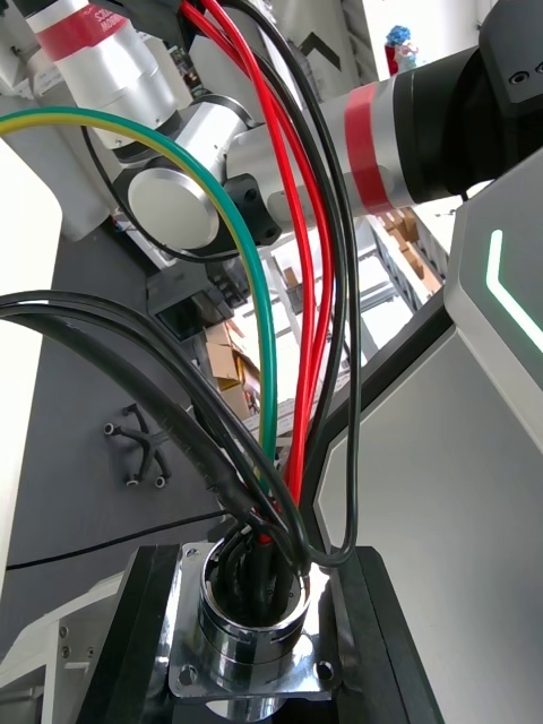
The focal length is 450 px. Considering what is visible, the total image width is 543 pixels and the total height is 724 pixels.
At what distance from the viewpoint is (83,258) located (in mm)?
2075

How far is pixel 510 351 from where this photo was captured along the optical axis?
0.144 metres

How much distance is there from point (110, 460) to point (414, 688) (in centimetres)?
178.9

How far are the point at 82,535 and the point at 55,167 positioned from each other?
123.4 centimetres

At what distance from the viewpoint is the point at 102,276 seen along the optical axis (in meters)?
2.198

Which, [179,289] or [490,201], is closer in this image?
[490,201]

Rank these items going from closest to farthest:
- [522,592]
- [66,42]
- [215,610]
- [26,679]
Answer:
1. [215,610]
2. [522,592]
3. [66,42]
4. [26,679]

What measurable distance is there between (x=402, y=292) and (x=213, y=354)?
64.72 inches

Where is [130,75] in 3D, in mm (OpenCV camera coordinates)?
(-103, -214, 329)

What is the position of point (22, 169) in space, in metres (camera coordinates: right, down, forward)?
(-0.410, -0.320, 0.733)

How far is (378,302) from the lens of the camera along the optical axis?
3.593 meters

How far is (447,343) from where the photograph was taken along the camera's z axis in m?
0.171

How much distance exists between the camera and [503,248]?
159mm

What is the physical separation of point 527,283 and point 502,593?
0.100m

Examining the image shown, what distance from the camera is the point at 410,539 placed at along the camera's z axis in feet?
0.519

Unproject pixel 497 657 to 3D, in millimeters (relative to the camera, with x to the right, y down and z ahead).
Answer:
(68, 89, 131)

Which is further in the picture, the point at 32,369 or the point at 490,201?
the point at 32,369

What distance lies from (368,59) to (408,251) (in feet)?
4.733

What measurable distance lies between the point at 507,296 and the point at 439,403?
1.75 inches

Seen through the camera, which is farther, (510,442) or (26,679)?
(26,679)

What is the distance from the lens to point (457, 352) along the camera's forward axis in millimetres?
167

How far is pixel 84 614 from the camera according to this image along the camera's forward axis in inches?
13.66

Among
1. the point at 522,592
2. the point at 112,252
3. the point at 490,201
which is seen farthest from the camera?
the point at 112,252
